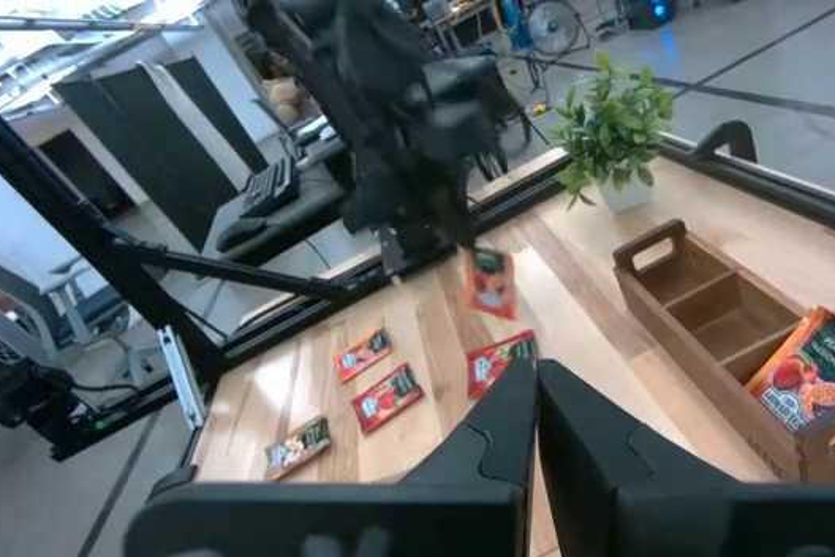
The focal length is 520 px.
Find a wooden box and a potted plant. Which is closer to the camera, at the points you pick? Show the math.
Wooden box: pixel (720, 318), depth: about 42.1 cm
Potted plant: pixel (617, 121), depth: about 56.1 cm
Compare the depths: 42.1 < 56.1
Closer: wooden box
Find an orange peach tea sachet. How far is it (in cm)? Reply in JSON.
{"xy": [827, 364], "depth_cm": 30.1}
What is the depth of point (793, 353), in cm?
32.1
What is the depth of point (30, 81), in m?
4.015
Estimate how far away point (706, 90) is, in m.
3.037
